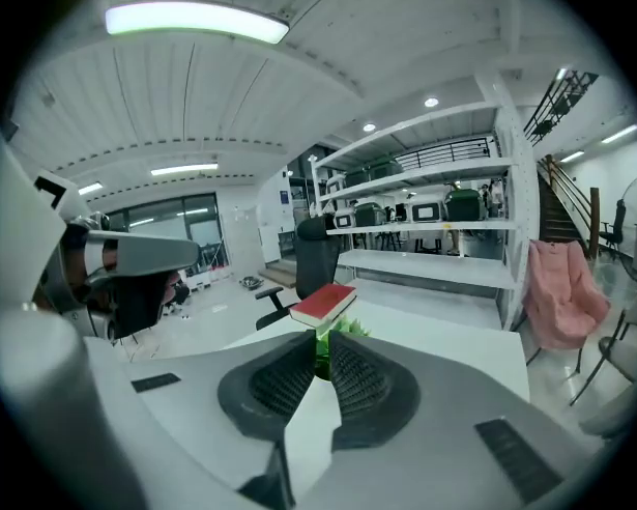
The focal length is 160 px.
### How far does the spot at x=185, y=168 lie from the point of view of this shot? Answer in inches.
The spot at x=185, y=168 has a depth from the camera of 78.2in.

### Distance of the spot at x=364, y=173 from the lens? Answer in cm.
The estimated depth of the spot at x=364, y=173 from the camera is 150.3cm.

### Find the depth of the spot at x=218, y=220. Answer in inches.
In camera coordinates, the spot at x=218, y=220 has a depth of 166.6in.

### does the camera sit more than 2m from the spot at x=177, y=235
yes

